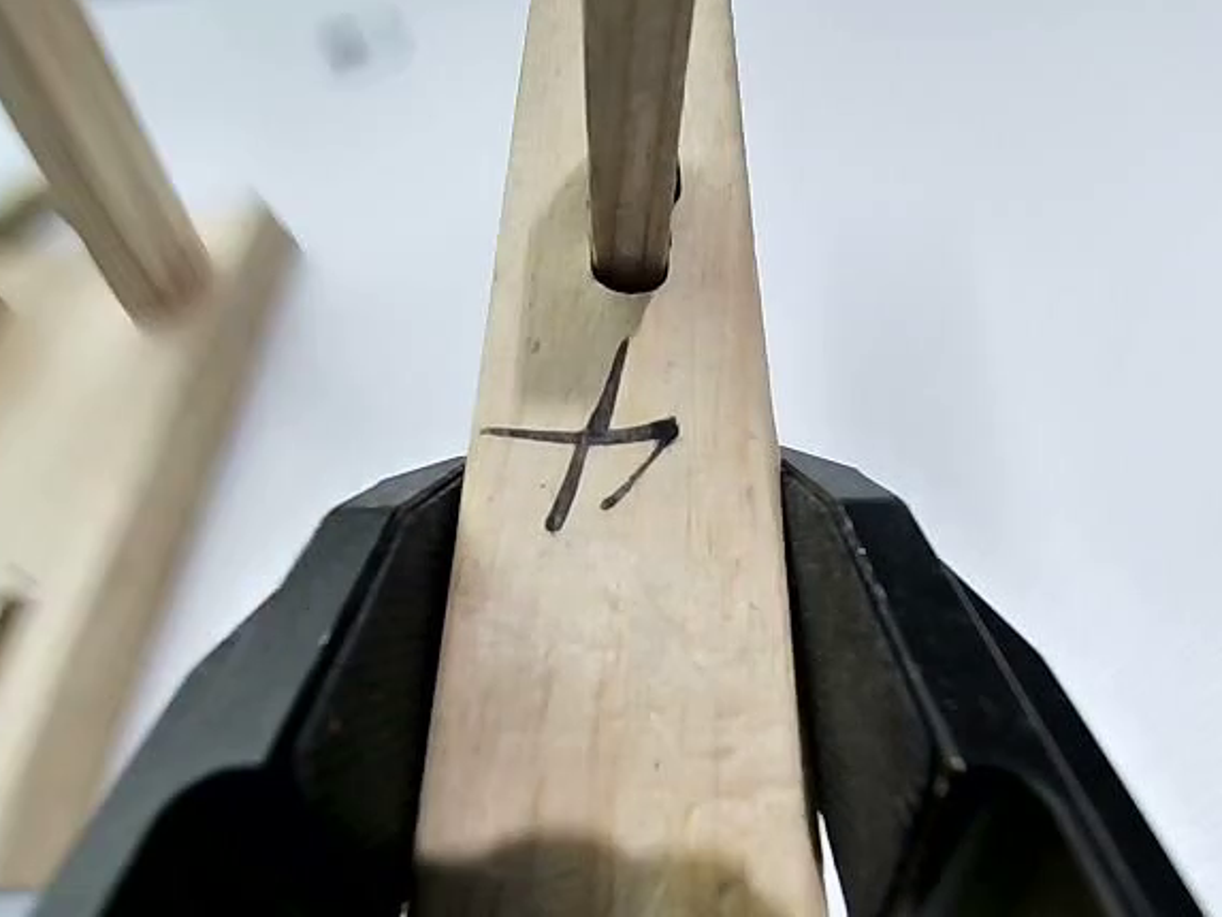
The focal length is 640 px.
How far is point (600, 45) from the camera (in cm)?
6.4
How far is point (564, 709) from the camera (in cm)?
7.1
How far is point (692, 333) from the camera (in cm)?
9.2
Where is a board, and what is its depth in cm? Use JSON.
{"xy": [613, 762], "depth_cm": 6.8}
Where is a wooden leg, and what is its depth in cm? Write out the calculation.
Location: (86, 139)
Opposite edges: (12, 116), (109, 67)
Span in pixels = √((109 - 12)² + (116 - 67)²) = 109 px
Real span ≈ 3.1 cm
Distance from the camera = focal length · real span / span in pixels = 640 · 3.1 / 109 = 18.2 cm
